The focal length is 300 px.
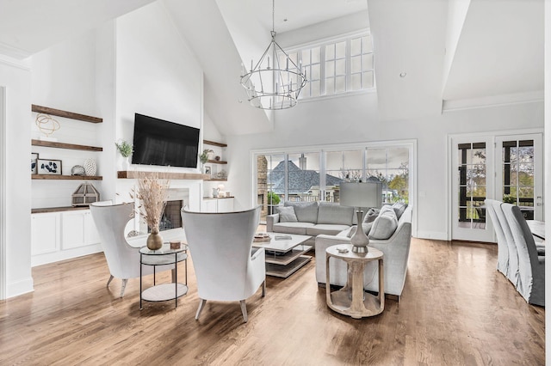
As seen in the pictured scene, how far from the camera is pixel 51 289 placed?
3475 millimetres

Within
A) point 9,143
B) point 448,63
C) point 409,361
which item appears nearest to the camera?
point 409,361

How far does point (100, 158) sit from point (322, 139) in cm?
490

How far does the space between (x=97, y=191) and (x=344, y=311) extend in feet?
16.0

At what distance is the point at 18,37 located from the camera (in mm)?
2908

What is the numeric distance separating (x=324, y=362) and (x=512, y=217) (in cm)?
243

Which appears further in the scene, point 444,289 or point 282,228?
point 282,228

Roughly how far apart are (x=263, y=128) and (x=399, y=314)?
612 cm

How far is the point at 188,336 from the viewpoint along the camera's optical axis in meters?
2.40

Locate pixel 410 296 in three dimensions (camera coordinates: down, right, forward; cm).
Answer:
(124, 146, 322)

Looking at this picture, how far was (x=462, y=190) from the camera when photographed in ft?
20.1

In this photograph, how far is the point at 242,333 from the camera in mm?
2443

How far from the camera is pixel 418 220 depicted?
651 cm

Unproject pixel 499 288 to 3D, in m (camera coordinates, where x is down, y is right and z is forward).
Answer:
(1.23, 2.61, 3.46)

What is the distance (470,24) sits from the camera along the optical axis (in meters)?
3.87

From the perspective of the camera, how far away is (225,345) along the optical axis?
226 cm

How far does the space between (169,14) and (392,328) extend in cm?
698

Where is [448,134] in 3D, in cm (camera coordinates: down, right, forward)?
(-102, 362, 620)

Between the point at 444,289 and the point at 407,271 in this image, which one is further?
the point at 407,271

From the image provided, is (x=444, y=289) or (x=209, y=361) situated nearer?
(x=209, y=361)

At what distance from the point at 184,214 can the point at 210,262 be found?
18.6 inches

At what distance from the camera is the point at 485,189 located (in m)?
5.90

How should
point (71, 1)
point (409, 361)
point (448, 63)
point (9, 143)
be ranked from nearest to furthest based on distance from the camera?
1. point (409, 361)
2. point (71, 1)
3. point (9, 143)
4. point (448, 63)
